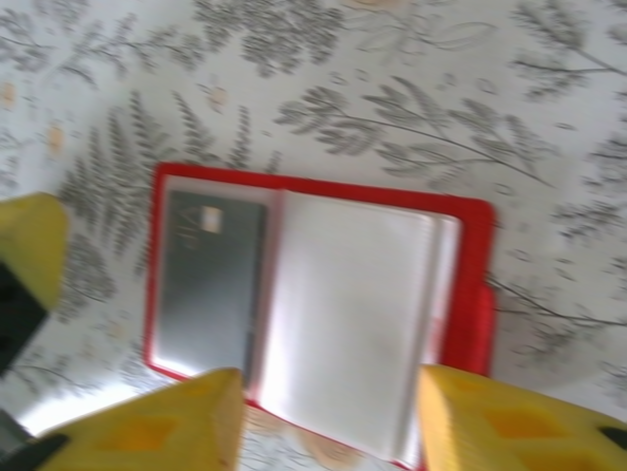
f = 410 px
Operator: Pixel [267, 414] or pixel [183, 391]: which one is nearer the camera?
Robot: pixel [183, 391]
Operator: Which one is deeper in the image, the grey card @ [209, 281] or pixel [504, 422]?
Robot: the grey card @ [209, 281]
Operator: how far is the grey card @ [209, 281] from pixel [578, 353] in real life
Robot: about 15.0 centimetres
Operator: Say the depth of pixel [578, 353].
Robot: about 13.4 centimetres
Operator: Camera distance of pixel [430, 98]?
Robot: about 15.1 centimetres
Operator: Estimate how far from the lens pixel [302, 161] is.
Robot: about 17.7 centimetres
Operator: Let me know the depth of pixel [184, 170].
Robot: about 20.4 centimetres
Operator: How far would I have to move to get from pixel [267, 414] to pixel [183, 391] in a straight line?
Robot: about 12.5 centimetres
